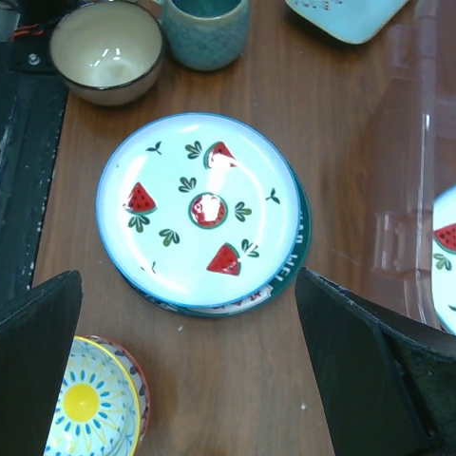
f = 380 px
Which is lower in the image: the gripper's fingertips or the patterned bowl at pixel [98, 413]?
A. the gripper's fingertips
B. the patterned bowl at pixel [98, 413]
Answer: B
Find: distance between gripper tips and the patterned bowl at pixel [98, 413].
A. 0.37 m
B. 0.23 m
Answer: B
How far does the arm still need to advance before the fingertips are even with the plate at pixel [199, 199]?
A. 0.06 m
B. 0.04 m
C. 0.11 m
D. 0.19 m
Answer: D
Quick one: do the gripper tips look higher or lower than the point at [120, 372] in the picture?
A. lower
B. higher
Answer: B
